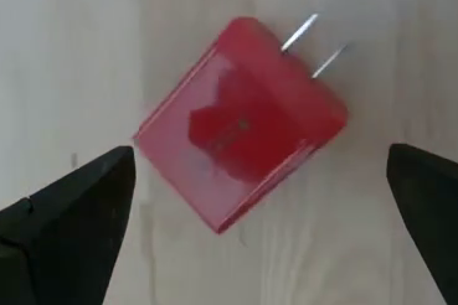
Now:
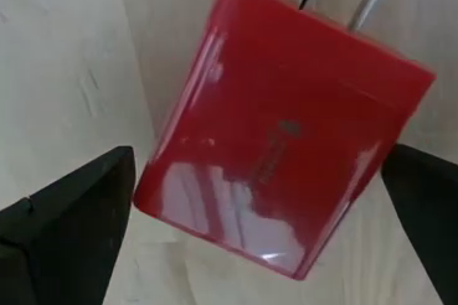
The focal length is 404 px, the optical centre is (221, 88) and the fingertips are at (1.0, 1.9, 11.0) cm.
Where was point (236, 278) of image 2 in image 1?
[184, 237]
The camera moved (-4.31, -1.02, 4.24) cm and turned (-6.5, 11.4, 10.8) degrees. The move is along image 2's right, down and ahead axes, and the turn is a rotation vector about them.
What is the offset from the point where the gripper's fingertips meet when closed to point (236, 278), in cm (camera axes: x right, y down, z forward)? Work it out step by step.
In image 1: (184, 237)
Lens distortion: small
With the camera's turn undone = (184, 237) rotated by (6.5, -11.4, -10.8) degrees = (128, 202)
Parallax in x = 128 - 236 = -108 px
Pixels from centre = 128 - 221 = -93 px
Depth = (focal length * move right - pixels from centre * move ahead) / parallax = (404 * (-4.31) - (-93) * 4.24) / (-108) = (-1741.24 - (-394.32)) / (-108) = -1346.92 / (-108) = 12.5 cm
Right of the camera = (x - centre x) * depth / focal length = (236 - 221) * 12.5 / 404 = 0.5 cm
Down from the camera = (y - centre y) * depth / focal length = (278 - 88) * 12.5 / 404 = 5.9 cm
From the fingertips = (right, down, depth) - fingertips = (0.5, 5.9, 12.5) - (1.0, 1.9, 11.0) = (-0.5, 4.0, 1.5) cm
Would the fingertips close on that exact spot? no
